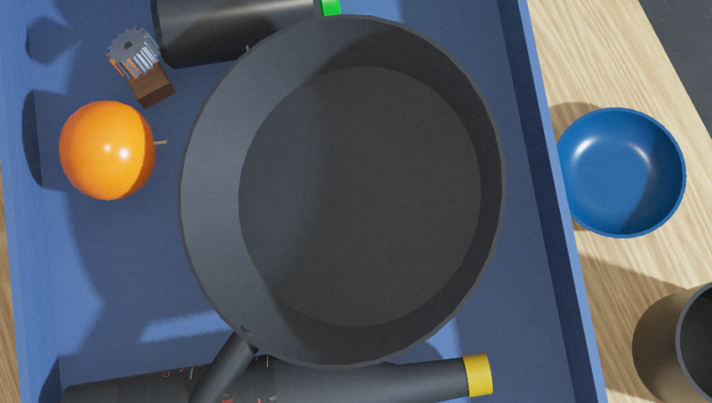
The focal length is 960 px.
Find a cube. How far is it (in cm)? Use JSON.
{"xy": [151, 86], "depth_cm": 75.3}
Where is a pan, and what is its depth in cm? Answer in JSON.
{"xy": [338, 196], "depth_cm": 68.8}
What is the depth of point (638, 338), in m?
0.727
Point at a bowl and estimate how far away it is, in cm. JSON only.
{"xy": [621, 172], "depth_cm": 76.5}
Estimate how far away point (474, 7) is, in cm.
79.5
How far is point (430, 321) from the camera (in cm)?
62.6
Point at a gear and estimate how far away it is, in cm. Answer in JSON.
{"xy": [133, 52], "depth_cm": 71.1}
